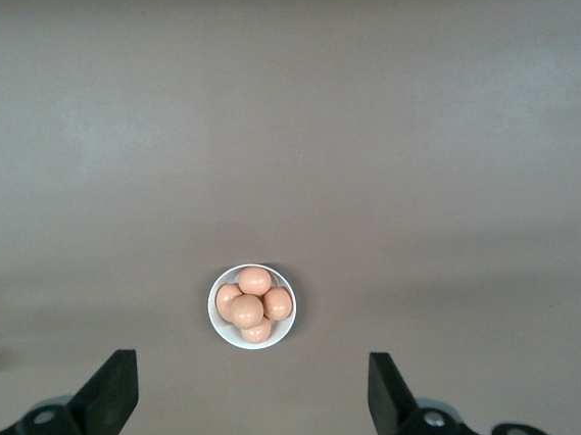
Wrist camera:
the bowl at (229,332) left/right of gripper: Left.
the brown egg at (278,304) from gripper fingertips: 36.3 centimeters.
the bowl at (229,332) offset from the gripper tips along pointing direction: 36.5 centimeters.
